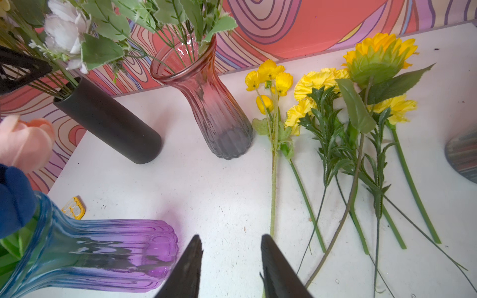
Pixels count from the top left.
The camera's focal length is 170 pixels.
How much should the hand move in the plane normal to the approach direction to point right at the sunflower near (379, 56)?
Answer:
Right by 21.9 centimeters, up by 9.1 centimeters.
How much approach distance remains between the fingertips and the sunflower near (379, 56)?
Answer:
21.7 centimeters.
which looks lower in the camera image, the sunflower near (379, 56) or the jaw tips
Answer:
The jaw tips.
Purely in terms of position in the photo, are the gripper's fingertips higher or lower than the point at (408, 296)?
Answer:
Higher.
